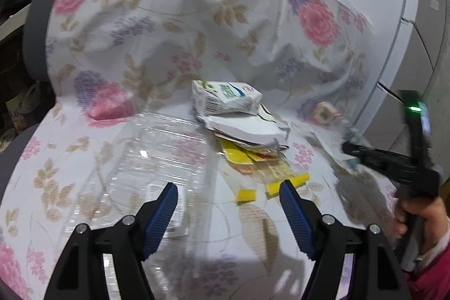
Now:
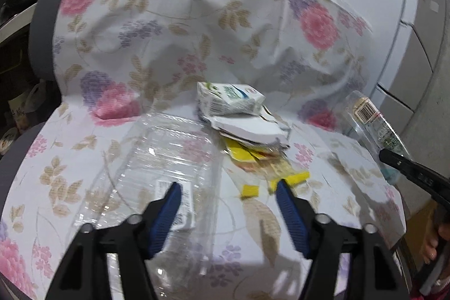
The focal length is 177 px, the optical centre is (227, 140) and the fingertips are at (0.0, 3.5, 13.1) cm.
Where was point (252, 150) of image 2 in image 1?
[249, 152]
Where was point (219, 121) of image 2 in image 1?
[214, 121]
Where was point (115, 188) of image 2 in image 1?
[106, 192]
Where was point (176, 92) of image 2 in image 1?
[171, 91]
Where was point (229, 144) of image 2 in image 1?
[225, 146]
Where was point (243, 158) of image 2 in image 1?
[239, 160]
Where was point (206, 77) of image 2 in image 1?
[201, 75]
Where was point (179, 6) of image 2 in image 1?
[172, 2]
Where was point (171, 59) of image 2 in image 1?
[164, 57]
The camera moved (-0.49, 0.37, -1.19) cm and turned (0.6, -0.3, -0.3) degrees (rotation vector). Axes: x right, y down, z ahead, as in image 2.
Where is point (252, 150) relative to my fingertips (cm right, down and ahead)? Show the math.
Match in image 1: (249, 152)
Lens distortion: small
Without the rotation = (249, 152) rotated by (-0.6, 0.3, 0.3) degrees = (250, 154)
Disparity in y = 154 − 150 = 4 px, too small to triangulate
Depth ≈ 24.6 cm
Right of the camera = (x − centre x) × depth ÷ focal length = (252 − 227) × 24.6 ÷ 177 = 3.5 cm
Down from the camera = (y − centre y) × depth ÷ focal length = (150 − 140) × 24.6 ÷ 177 = 1.4 cm
Offset = (right, down, depth) − fingertips = (3.5, 1.4, 24.6) − (0.0, 3.5, 13.1) = (3.5, -2.1, 11.5) cm
Between the fingers? no
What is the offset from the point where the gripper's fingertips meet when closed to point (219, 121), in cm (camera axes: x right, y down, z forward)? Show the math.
Match in image 1: (214, 121)
Lens distortion: small
Without the rotation = (214, 121) rotated by (-0.6, 0.3, 0.3) degrees = (215, 123)
Disparity in x = 215 − 219 = -4 px, too small to triangulate
Depth ≈ 25.5 cm
Right of the camera ≈ -1.3 cm
Down from the camera ≈ -2.8 cm
Offset = (right, down, depth) − fingertips = (-1.3, -2.8, 25.5) − (0.0, 3.5, 13.1) = (-1.3, -6.3, 12.4) cm
Between the fingers? no
